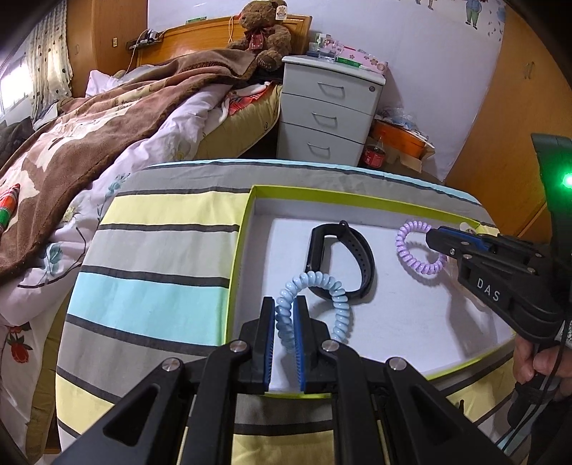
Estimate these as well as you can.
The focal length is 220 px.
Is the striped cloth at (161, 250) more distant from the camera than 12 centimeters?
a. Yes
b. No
a
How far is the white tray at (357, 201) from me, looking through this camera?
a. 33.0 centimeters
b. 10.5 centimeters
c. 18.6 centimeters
c
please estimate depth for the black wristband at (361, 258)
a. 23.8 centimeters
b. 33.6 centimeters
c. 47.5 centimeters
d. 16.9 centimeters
d
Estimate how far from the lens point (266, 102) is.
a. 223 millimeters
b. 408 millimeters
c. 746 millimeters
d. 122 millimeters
c
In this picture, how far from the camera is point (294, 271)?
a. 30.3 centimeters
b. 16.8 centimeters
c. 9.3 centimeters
b
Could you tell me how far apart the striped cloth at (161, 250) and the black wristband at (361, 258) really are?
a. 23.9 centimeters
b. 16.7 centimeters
b
